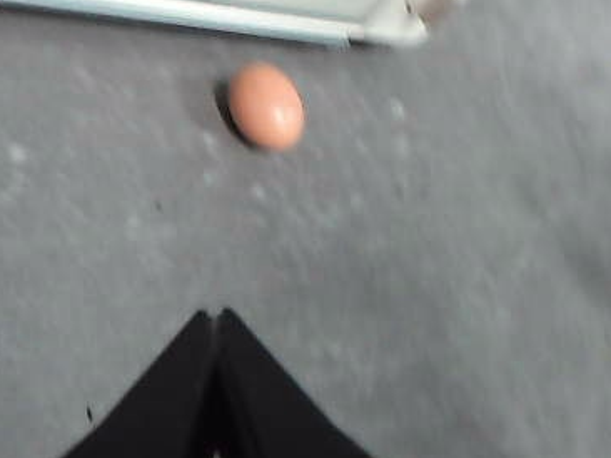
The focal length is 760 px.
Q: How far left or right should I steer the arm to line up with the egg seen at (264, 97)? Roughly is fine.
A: 1in to the right.
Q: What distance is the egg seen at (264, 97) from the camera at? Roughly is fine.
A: 18in.
